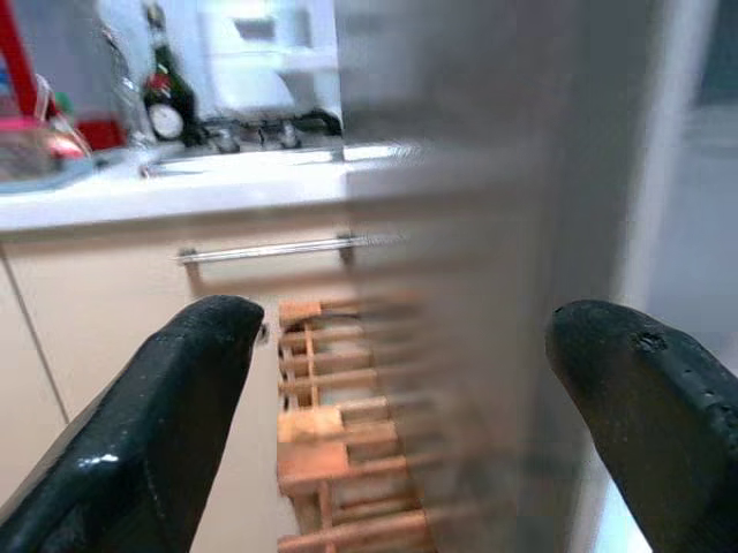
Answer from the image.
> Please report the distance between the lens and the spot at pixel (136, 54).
Approximately 34.3 in.
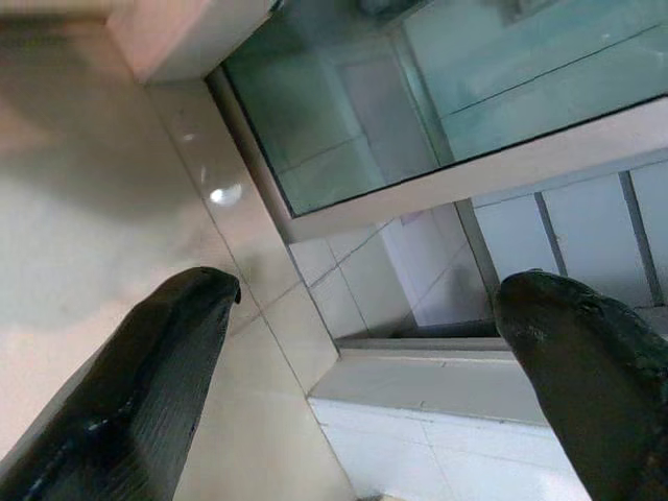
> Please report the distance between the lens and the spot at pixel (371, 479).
Approximately 36.1 in.
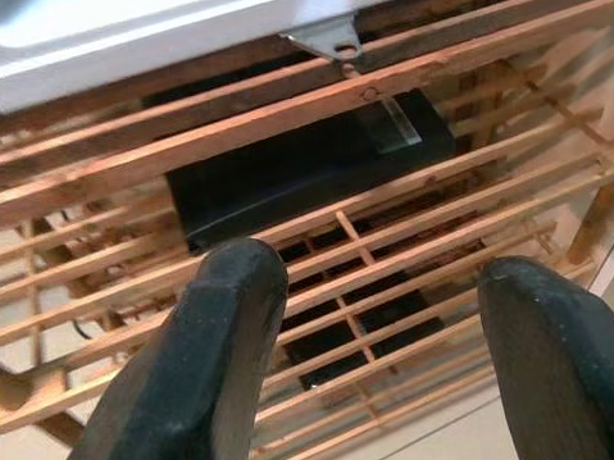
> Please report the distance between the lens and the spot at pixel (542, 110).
Approximately 20.3 in.
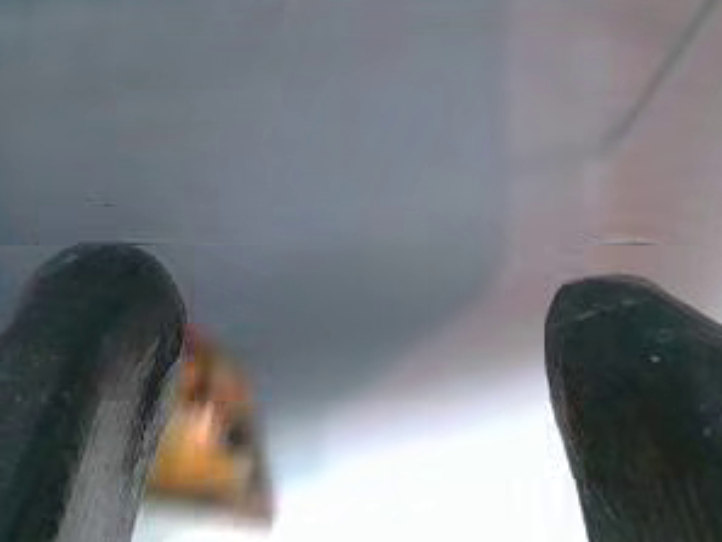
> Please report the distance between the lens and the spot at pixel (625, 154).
Approximately 20.2 in.
